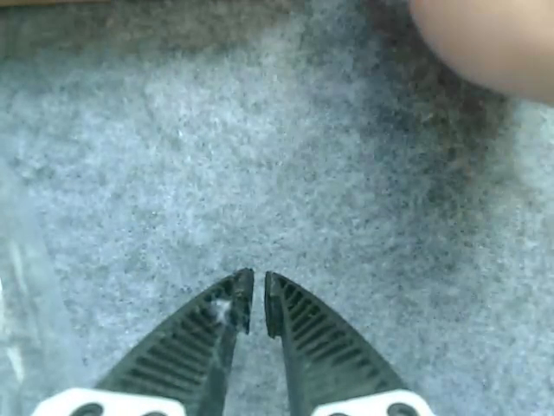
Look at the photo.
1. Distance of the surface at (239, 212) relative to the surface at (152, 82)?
5.5 cm
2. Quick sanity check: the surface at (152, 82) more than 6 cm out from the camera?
yes
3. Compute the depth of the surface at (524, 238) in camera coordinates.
14.3 cm
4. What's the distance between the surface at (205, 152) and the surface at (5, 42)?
8.1 cm
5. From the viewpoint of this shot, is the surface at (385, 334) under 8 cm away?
no
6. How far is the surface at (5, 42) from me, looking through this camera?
13.7 cm
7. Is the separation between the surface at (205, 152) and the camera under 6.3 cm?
no
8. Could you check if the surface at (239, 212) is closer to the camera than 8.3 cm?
no
